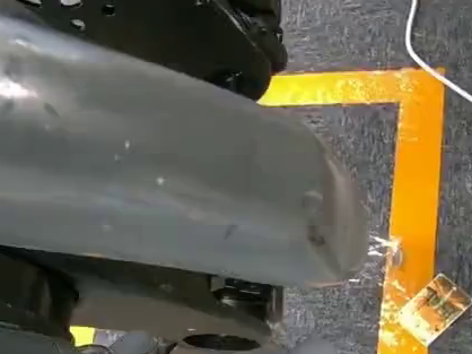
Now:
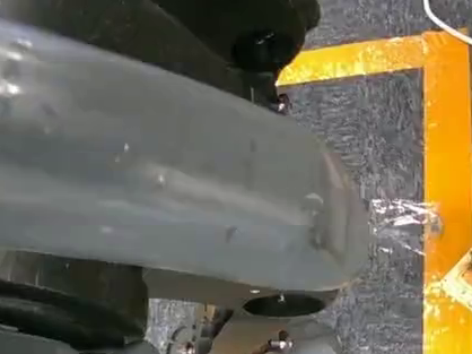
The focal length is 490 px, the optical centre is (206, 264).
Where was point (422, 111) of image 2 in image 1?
[395, 145]
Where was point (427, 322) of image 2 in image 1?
[381, 352]
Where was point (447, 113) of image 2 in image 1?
[418, 150]
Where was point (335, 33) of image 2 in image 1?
[319, 60]
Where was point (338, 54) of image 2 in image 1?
[319, 81]
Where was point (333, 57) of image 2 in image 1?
[315, 83]
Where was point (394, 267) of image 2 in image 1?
[354, 296]
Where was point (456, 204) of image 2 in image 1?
[418, 239]
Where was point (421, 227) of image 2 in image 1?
[383, 259]
